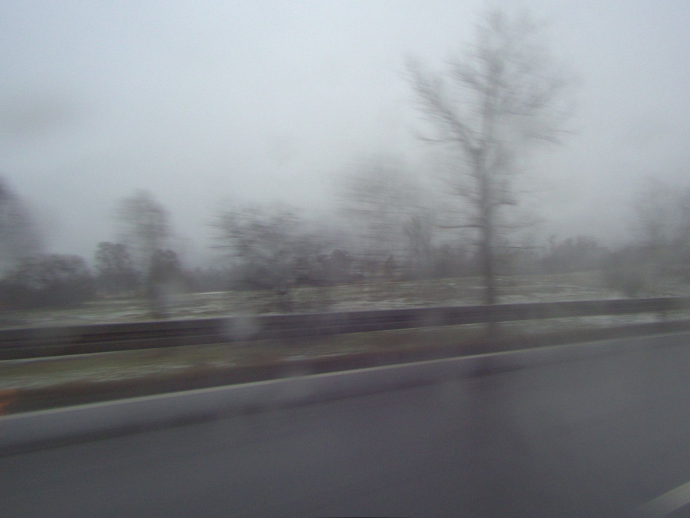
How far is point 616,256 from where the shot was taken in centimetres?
4148

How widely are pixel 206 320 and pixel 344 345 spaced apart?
78.9 ft

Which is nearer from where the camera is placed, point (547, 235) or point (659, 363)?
point (659, 363)

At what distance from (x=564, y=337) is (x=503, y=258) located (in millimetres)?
22395

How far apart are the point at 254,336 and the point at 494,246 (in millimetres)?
26632

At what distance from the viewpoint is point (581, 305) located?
345 inches

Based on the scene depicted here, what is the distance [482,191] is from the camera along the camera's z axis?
29382 mm

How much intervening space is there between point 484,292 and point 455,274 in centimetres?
1752

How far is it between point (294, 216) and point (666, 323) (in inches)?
1106

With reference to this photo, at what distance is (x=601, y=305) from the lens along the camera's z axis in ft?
29.8

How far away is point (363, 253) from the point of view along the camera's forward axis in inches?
567

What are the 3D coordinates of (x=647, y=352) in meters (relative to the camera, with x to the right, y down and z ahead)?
(4.95, 1.48, 6.72)

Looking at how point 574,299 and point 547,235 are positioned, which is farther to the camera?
point 547,235

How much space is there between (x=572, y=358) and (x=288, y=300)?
1067 inches

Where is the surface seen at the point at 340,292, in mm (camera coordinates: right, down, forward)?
(-155, 1117, 14514)

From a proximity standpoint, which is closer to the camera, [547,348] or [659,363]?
[659,363]

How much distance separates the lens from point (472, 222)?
28.8 metres

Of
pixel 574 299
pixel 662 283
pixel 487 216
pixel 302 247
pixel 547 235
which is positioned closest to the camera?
pixel 574 299

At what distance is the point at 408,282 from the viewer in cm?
1280

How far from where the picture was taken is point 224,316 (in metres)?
5.40

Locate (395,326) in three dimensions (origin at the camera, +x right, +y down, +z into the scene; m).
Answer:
(0.79, 1.02, 6.65)

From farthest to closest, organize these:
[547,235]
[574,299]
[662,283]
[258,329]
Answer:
[547,235] > [662,283] > [574,299] > [258,329]

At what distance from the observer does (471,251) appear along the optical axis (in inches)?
1178
